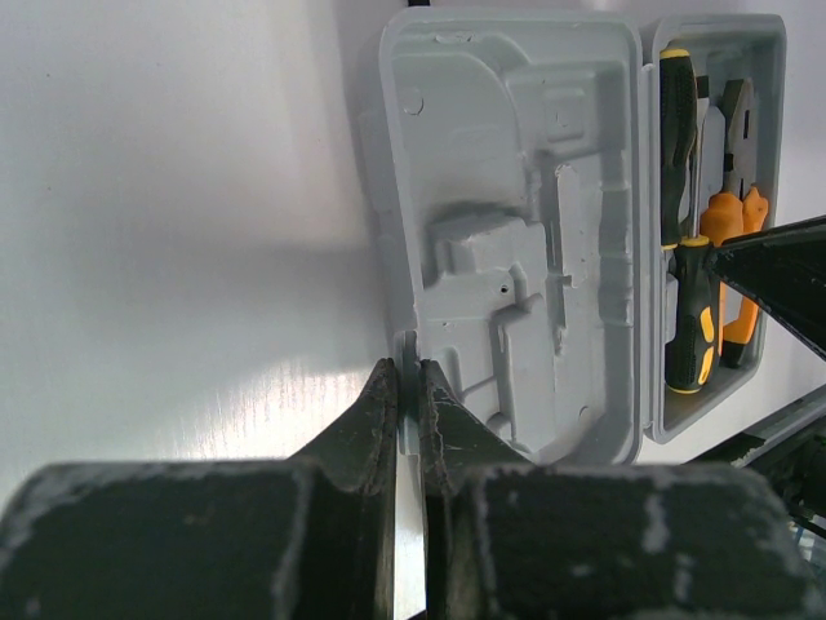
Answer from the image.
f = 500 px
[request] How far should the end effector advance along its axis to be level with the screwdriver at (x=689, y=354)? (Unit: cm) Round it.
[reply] 7cm
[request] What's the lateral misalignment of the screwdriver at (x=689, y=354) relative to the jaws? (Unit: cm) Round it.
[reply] 14cm to the right
